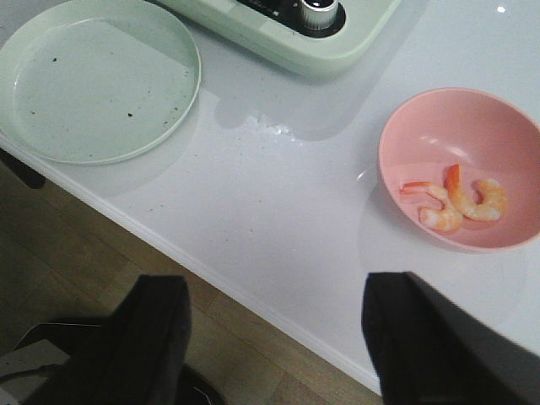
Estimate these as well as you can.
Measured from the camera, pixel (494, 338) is 8.0 centimeters away.
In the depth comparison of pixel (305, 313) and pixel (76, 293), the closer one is pixel (305, 313).
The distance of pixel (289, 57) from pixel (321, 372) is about 89.6 centimeters.
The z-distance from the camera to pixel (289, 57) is 35.5 centimeters.
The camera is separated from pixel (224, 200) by 35.1 centimeters.
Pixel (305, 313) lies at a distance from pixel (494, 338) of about 24.6 centimeters.
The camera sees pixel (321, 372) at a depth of 104.3 centimeters.
